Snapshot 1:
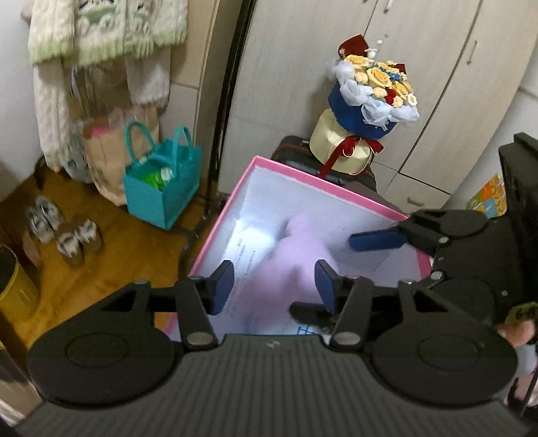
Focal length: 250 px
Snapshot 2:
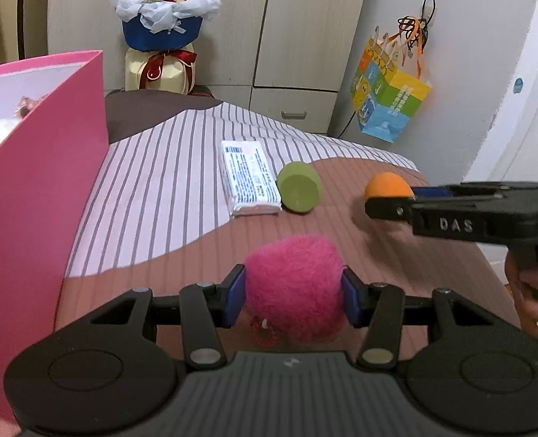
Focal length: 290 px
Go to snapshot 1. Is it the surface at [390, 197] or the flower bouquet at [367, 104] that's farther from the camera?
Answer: The surface at [390, 197].
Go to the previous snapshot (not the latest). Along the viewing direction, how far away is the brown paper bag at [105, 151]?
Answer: 721 mm.
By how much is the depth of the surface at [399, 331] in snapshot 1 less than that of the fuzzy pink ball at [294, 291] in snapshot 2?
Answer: 71 mm.
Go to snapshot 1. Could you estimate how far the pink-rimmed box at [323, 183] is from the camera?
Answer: 253 mm.
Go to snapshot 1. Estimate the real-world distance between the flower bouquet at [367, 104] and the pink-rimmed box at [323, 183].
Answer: 379 mm.
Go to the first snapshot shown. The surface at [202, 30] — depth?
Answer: 743 mm.
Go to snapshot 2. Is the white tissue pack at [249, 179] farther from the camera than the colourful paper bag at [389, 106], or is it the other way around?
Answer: The colourful paper bag.
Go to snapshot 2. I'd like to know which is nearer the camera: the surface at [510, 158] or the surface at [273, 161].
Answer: The surface at [273, 161].
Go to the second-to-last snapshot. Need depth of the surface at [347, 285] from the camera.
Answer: 105 mm.
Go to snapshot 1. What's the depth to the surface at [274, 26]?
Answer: 637 mm.
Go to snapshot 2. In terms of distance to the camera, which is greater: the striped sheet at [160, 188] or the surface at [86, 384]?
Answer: The striped sheet at [160, 188].
